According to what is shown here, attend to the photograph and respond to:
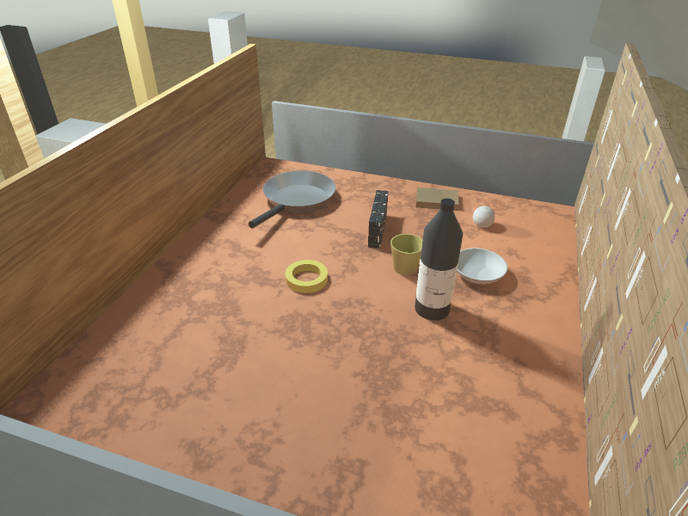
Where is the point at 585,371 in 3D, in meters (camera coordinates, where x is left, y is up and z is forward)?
(-0.525, -0.246, 1.136)

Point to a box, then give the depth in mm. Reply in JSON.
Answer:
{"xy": [377, 219], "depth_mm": 1485}

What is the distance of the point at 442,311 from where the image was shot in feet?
4.172

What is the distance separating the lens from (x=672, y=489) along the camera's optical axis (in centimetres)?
60.8

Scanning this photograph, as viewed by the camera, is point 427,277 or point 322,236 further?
point 322,236

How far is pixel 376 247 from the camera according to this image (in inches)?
60.03

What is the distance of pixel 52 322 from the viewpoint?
1.141 metres

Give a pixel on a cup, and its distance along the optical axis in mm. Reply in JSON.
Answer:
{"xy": [406, 260], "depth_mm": 1384}

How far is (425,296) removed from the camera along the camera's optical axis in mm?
1251

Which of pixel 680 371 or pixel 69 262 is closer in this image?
pixel 680 371

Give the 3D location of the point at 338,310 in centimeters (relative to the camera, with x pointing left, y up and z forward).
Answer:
(1.4, -13.1, 131.1)

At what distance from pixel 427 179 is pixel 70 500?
1.564 meters

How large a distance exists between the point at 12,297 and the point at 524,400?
3.467 feet

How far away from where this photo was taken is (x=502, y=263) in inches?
56.02

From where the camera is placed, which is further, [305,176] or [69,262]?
[305,176]

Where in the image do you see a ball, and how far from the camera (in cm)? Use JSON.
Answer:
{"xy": [483, 217], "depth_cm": 157.7}

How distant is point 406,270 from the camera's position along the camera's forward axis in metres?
1.412

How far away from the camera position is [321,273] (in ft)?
4.568

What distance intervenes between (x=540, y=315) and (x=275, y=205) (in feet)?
2.809

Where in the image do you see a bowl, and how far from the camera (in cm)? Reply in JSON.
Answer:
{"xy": [481, 266], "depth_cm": 145.6}

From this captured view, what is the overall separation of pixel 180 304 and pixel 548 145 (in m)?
1.302
